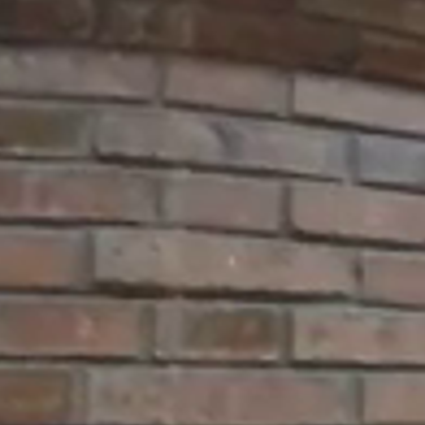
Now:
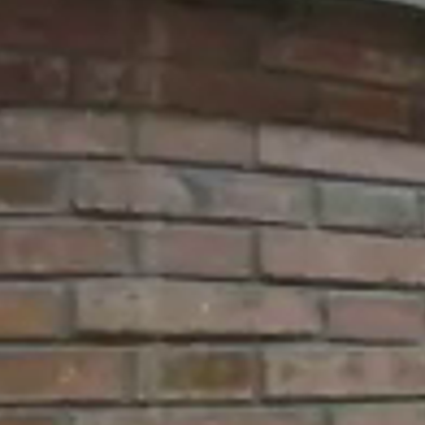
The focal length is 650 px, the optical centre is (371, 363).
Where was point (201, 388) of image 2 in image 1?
[224, 347]
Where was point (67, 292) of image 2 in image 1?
[85, 241]
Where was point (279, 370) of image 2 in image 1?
[308, 333]
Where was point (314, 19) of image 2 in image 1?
out of view
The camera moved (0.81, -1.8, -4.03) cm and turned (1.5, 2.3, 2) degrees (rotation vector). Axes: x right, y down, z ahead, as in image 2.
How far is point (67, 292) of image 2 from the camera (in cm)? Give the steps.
In image 1: (85, 241)
Lens distortion: too large to triangulate
Depth ≈ 56.2 cm
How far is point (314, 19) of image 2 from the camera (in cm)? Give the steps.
In image 1: out of view, so can't triangulate
Depth ≈ 68.3 cm
